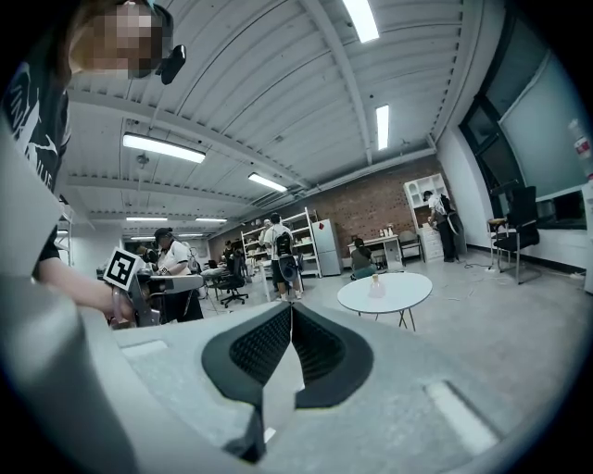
Input: If I'm looking through this camera, how far away is the spot at <248, 272> (centimetres)? Answer in a sentence.
Output: It's roughly 521cm from the lens.
Input: What's the camera's distance to the spot at <277, 193> (centimetres)? Tell me briefly.
Output: Roughly 431cm.
Input: How far away does the spot at <281, 104> sit from the point where this was shot (centimetres)? Tell me briefly.
Output: Depth: 152cm.
Input: Compare the depth of the spot at <396, 253> and the spot at <239, 111>. Which is farther? Answer in a sentence.
Output: I think the spot at <396, 253>.
